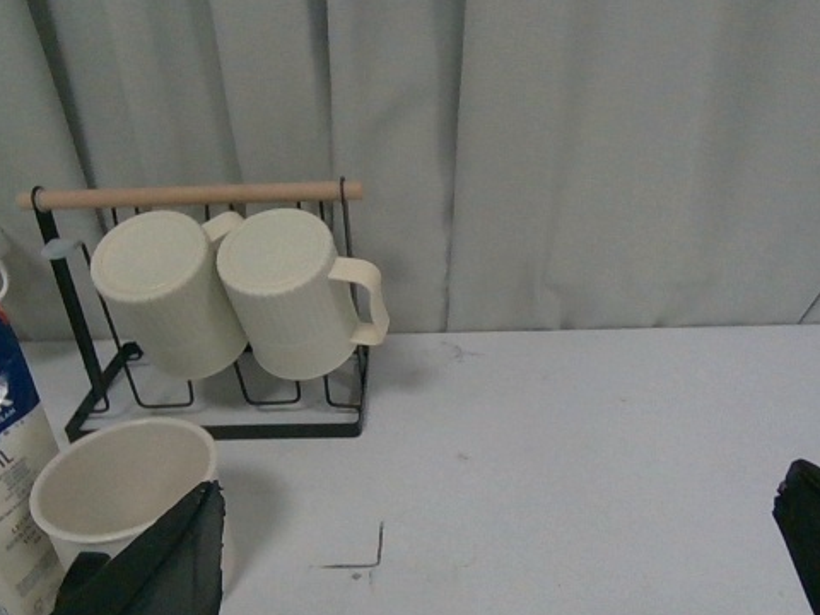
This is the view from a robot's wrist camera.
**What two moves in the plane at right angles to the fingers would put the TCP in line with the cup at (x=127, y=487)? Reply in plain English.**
19 cm left and 22 cm down to line up with the cup at (x=127, y=487).

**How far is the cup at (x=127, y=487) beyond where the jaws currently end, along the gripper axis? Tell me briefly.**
Around 24 cm forward.

